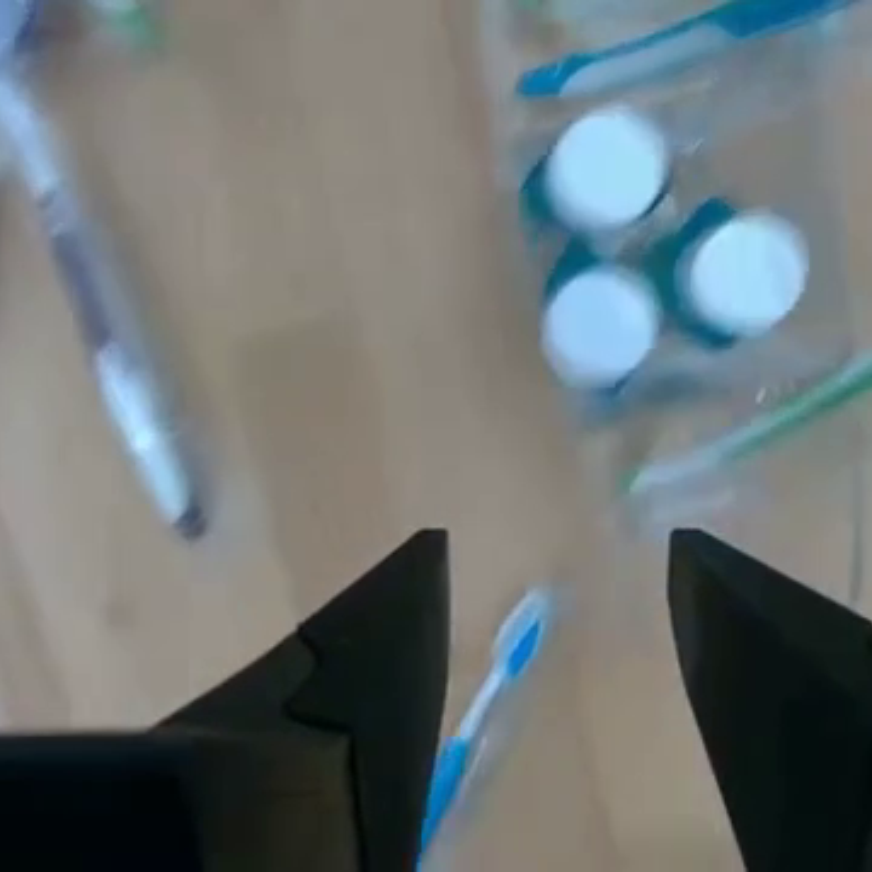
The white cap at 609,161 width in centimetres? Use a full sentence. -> Side to side, the width of the white cap at 609,161 is about 2.5 centimetres.
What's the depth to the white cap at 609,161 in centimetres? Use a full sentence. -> The camera sees the white cap at 609,161 at a depth of 15.7 centimetres.
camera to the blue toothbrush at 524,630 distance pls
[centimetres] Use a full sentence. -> The depth at the blue toothbrush at 524,630 is 27.2 centimetres.
